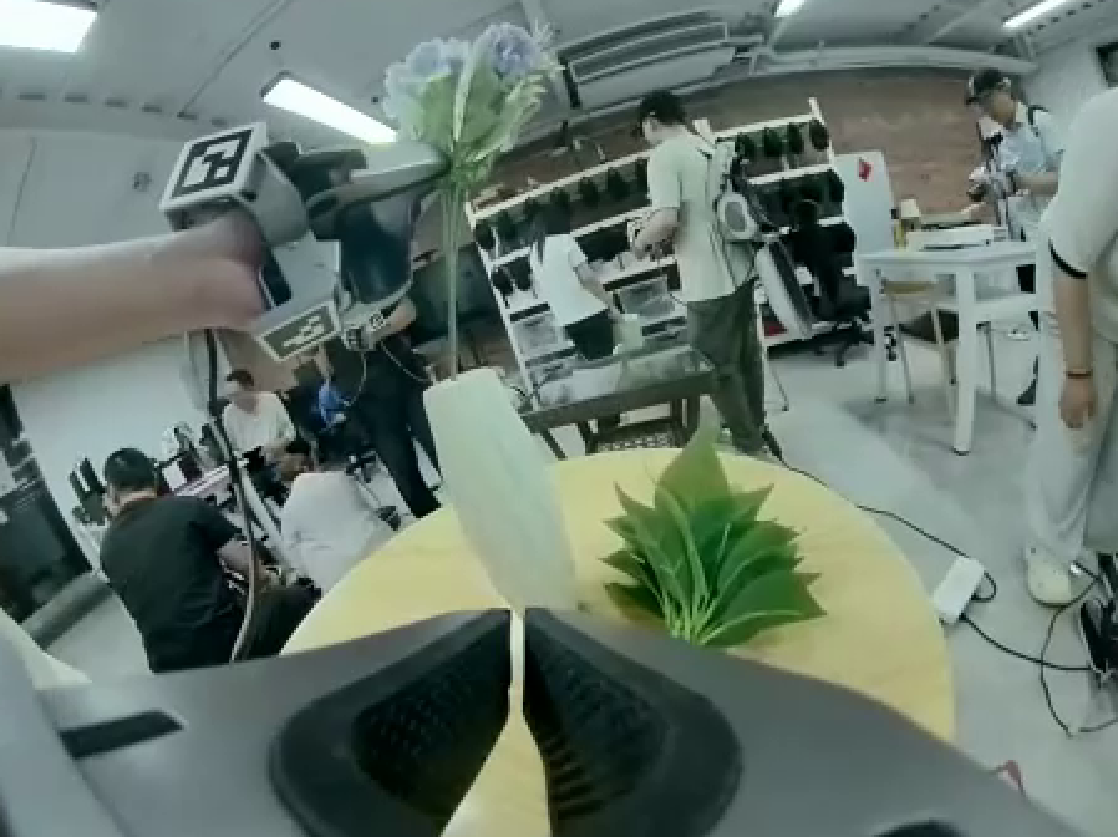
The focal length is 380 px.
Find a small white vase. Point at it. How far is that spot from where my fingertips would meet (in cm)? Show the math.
Where the fingertips would meet: pixel (506, 608), depth ≈ 10.7 cm
Small white vase: pixel (501, 489), depth ≈ 23.1 cm
Forward = object depth − fingertip depth = 23.1 − 10.7 = 12.4 cm
Right of the fingertips ≈ -1.0 cm
Down from the fingertips ≈ -1.7 cm
Distance = √(forward² + right² + down²) = √(12.4² + (-1.0)² + (-1.7)²) = 12.6 cm
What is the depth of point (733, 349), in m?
1.421
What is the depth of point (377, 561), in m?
0.483
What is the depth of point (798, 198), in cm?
223.3
